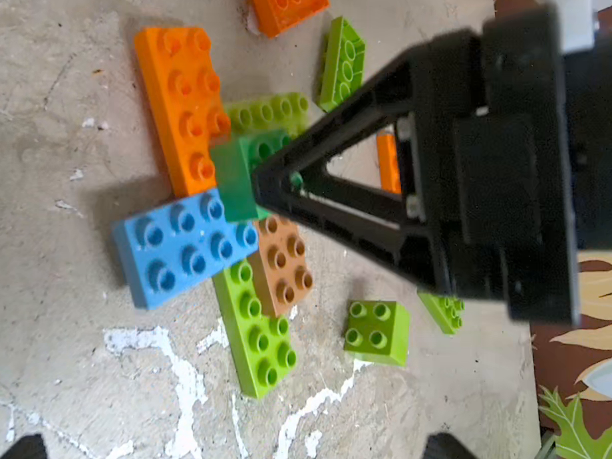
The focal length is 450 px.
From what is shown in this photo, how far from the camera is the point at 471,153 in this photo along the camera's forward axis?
0.344 feet

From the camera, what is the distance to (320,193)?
191mm

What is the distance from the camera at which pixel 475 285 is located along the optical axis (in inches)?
5.04

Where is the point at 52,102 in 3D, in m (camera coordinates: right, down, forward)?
(-0.092, -0.043, 0.148)

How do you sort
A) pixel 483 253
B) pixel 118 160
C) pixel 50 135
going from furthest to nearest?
pixel 118 160 > pixel 50 135 > pixel 483 253

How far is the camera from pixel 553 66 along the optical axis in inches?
3.77

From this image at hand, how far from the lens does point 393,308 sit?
284 millimetres

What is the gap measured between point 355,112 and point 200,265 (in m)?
0.081

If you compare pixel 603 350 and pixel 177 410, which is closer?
pixel 177 410

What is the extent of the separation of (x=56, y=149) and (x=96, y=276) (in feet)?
0.150

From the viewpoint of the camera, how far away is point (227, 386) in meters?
0.208

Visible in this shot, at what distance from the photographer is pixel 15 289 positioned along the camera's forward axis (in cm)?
13.5

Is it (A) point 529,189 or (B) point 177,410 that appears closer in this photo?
(A) point 529,189

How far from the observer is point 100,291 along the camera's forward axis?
0.159 m

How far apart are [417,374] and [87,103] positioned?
313 mm

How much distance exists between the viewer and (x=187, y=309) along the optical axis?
192mm

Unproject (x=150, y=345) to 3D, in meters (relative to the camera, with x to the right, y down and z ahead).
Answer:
(-0.064, 0.044, 0.176)

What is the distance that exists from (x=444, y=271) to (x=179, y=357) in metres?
0.116

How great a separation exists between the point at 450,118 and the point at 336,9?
23.5cm

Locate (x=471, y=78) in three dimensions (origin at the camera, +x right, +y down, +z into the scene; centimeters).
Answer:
(4.0, -3.5, 11.7)

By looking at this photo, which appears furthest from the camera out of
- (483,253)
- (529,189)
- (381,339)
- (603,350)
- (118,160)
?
(603,350)

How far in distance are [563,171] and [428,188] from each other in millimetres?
32

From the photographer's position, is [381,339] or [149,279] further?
[381,339]
